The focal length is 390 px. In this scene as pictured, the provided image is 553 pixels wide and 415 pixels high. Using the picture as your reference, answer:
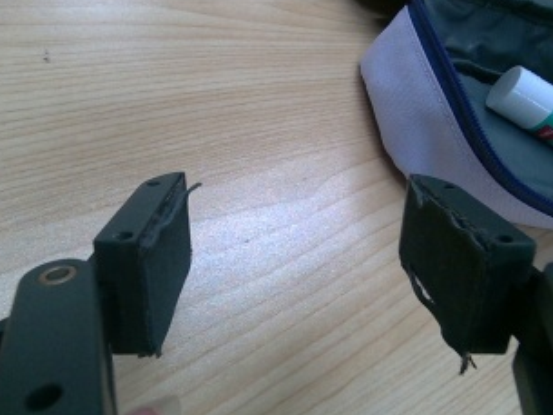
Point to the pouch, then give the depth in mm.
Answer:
(423, 109), 165 mm

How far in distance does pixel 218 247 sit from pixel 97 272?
0.218ft

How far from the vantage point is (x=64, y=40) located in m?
0.156

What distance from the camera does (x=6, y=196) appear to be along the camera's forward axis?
4.74 inches

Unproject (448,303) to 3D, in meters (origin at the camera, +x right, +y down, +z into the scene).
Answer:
(0.038, 0.021, 0.086)

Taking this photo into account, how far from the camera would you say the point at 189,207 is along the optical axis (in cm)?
14.0

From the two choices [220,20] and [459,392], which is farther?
[220,20]

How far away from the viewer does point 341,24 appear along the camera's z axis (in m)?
0.228

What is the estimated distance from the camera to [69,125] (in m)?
0.139

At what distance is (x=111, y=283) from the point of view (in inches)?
2.84

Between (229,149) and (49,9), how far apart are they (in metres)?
0.095

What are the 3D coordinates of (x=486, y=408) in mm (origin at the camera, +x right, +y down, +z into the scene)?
(77, 73, 143)

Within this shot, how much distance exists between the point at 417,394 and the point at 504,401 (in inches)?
1.52

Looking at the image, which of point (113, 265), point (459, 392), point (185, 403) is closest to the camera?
point (113, 265)

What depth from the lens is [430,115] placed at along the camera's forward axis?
0.162 meters

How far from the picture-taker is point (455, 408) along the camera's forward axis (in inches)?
5.46

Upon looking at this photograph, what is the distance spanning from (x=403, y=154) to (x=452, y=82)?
0.112 ft

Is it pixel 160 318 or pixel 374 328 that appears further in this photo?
pixel 374 328
